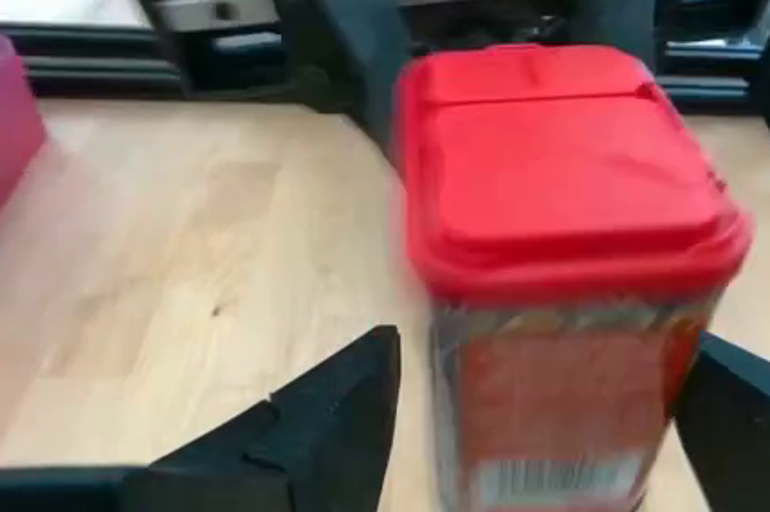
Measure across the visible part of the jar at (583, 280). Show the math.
Actual size ≈ 3.8 cm
Edges: (430, 299), (743, 262)
Apparent size = √((743 − 430)² + (299 − 262)²) = 315 px
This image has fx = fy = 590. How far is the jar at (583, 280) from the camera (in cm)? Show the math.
Distance from the camera = focal length × actual size ÷ apparent size = 590 × 3.8 ÷ 315 = 7.1 cm
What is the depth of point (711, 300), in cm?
7.4
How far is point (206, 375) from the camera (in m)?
0.303
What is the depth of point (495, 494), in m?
0.101
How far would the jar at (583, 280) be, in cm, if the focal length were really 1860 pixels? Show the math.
Distance from the camera = focal length × actual size ÷ apparent size = 1860 × 3.8 ÷ 315 = 22.4 cm
